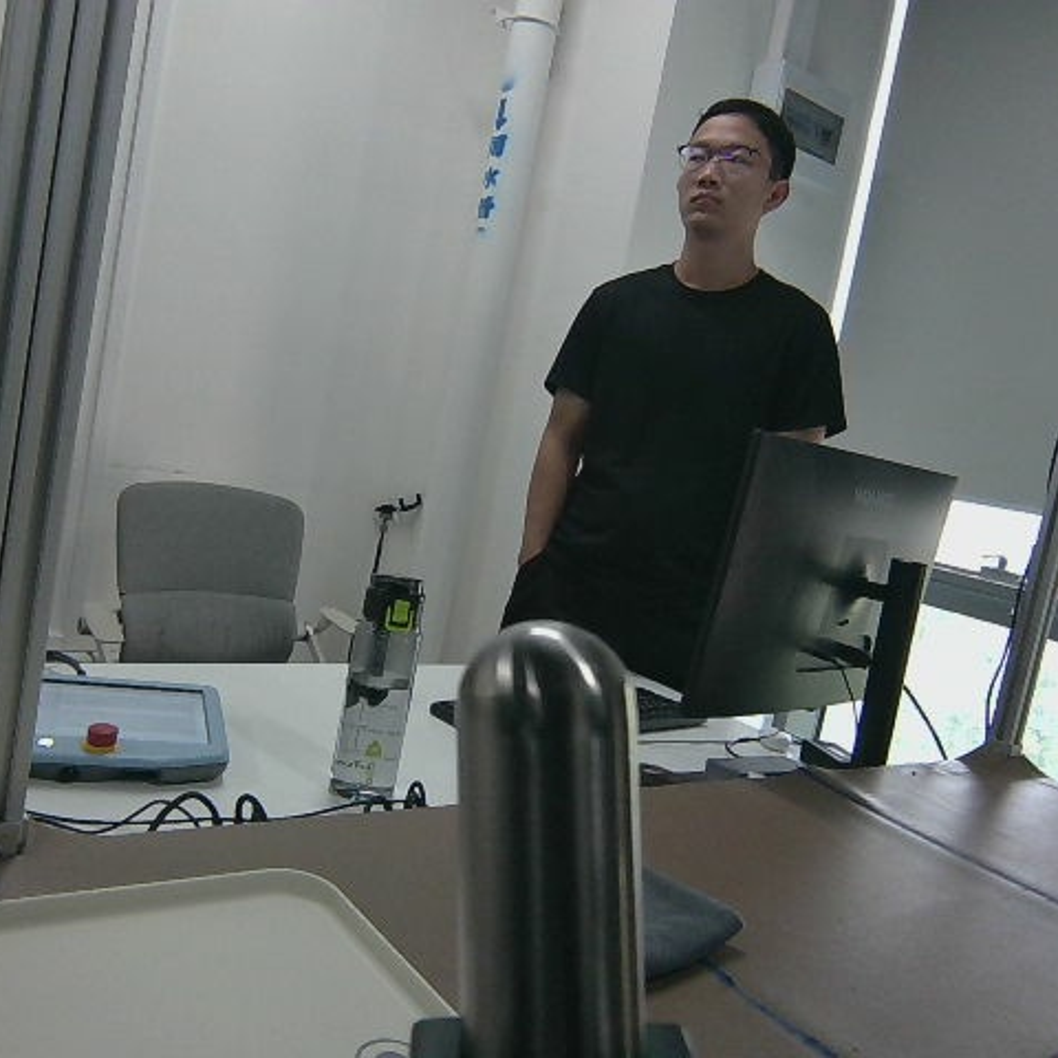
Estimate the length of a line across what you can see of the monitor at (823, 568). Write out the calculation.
Physical span ≈ 31.5 cm
Edges: (788, 709), (853, 453)
Span in pixels = √((853 − 788)² + (709 − 453)²) = 264 px
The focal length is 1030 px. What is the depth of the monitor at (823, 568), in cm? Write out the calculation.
Depth = focal length × physical span ÷ span in pixels = 1030 × 31.5 ÷ 264 = 122.9 cm
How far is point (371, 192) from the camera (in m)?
2.71
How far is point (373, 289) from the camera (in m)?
2.77
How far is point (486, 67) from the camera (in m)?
2.81
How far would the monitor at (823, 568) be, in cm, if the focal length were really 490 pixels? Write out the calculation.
Depth = focal length × physical span ÷ span in pixels = 490 × 31.5 ÷ 264 = 58.5 cm
